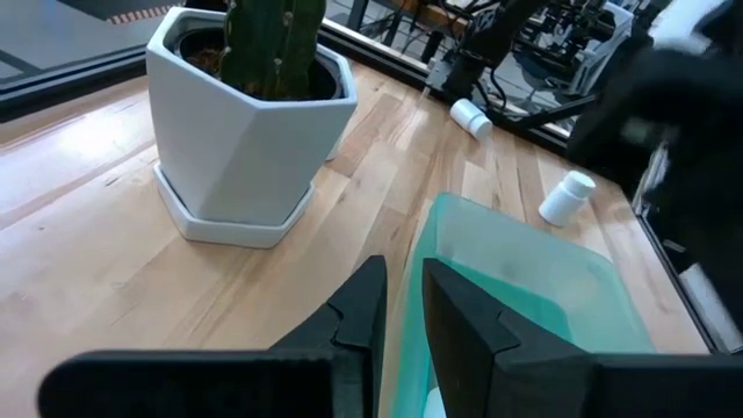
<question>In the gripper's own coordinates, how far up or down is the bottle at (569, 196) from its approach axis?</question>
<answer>Down: 89 mm.</answer>
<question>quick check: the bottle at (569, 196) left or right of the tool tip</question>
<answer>Right.</answer>
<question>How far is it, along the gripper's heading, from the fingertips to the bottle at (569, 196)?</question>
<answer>360 mm.</answer>
